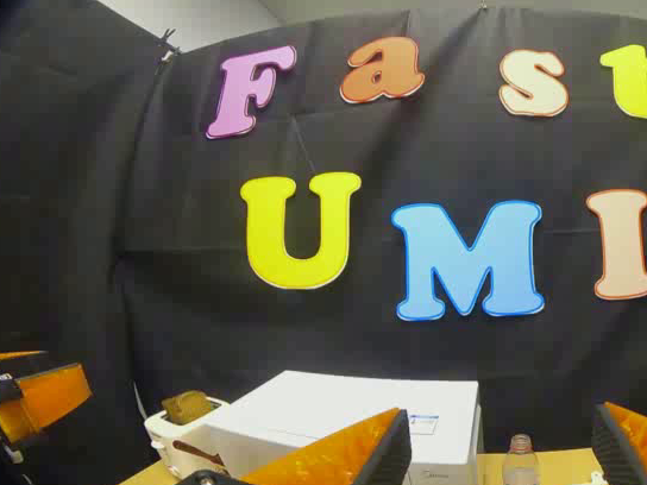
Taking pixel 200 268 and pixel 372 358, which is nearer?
pixel 372 358

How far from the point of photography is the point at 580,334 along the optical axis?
0.681m

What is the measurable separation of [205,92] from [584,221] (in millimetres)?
1174

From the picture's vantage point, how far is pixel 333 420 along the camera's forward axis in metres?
0.527

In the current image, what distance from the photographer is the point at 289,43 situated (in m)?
1.064

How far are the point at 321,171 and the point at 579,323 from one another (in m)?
0.752

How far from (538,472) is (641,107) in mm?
1012

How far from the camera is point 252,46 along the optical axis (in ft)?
3.627

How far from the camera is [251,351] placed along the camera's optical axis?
989mm

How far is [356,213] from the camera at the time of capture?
35.95 inches

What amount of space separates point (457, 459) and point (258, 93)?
1097mm

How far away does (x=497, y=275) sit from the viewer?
30.53 inches

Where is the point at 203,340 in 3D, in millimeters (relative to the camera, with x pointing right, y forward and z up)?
(-361, 1013, -290)

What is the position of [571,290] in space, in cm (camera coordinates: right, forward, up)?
(54.0, 70.3, -12.5)

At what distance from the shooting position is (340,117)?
960mm

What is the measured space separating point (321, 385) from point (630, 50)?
1.255m

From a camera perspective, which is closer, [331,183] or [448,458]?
[448,458]

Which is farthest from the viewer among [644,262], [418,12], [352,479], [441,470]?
[418,12]

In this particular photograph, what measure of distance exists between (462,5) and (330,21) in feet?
1.350

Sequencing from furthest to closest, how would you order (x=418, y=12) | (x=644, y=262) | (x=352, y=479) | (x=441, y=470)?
1. (x=418, y=12)
2. (x=644, y=262)
3. (x=441, y=470)
4. (x=352, y=479)

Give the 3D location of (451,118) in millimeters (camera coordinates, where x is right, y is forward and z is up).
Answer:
(291, 855, 351)

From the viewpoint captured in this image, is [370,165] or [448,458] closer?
[448,458]

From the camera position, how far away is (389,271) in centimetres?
87.2
